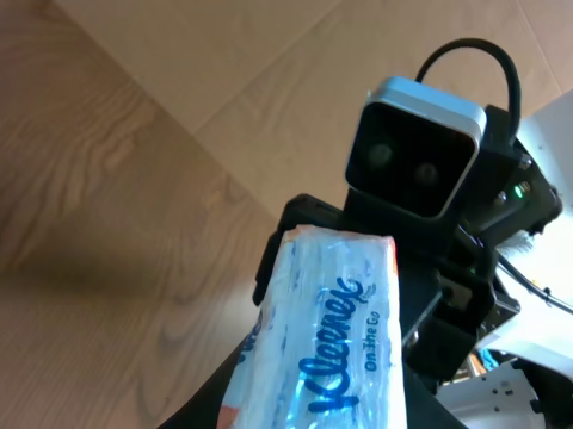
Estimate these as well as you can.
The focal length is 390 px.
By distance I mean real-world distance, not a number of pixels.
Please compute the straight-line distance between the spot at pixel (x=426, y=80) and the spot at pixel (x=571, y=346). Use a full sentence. The Euclidean distance from the spot at pixel (x=426, y=80) to the spot at pixel (x=571, y=346) measures 0.584 m.
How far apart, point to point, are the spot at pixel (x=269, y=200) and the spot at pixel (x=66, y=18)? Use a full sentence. The direct distance between the spot at pixel (x=269, y=200) and the spot at pixel (x=66, y=18) works out to 0.537 m.
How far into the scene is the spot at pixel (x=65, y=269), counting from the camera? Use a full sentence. The picture puts the spot at pixel (x=65, y=269) at a depth of 0.469 m.
